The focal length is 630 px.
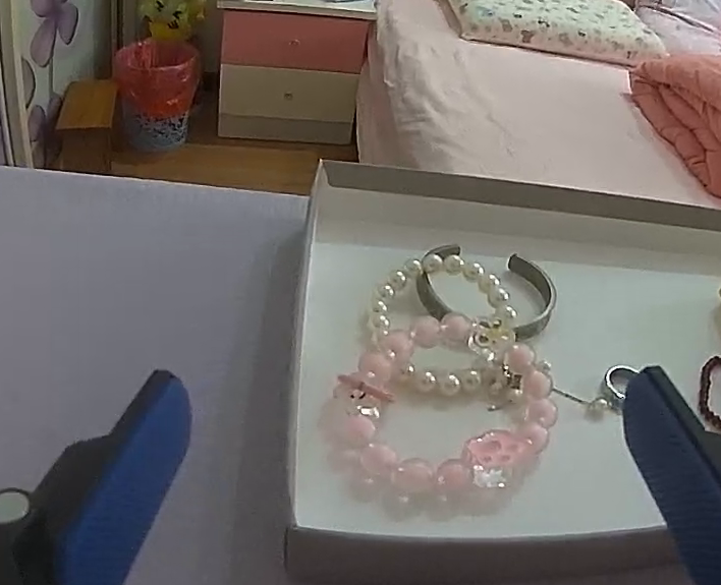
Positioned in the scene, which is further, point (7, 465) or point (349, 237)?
point (349, 237)

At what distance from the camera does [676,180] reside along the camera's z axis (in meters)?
1.149

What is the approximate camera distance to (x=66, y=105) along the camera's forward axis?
1521 mm

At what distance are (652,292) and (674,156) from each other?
1108 millimetres

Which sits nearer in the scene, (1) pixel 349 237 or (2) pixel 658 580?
(2) pixel 658 580

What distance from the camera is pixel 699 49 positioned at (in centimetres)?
176.9

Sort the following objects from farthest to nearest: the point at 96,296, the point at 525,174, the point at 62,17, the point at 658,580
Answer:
the point at 62,17, the point at 525,174, the point at 96,296, the point at 658,580

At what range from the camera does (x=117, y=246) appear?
0.973 ft

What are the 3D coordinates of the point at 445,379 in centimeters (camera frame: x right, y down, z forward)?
(3.3, 3.5, 24.6)

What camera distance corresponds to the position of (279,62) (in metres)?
1.782

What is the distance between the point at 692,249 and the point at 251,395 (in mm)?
276

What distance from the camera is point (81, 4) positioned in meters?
1.593

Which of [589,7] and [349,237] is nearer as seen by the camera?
[349,237]

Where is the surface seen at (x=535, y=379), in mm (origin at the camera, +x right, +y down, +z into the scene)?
(70, 36, 244)

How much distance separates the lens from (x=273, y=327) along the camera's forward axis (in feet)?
0.883

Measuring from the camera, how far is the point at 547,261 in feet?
1.073

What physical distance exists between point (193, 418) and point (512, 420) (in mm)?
124

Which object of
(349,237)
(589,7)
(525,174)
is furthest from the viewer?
(589,7)

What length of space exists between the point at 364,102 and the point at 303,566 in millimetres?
1670

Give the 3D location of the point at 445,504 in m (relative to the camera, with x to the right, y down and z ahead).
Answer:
(0.028, 0.075, 0.209)

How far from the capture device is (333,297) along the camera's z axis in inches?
11.27

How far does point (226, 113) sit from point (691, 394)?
1822 millimetres
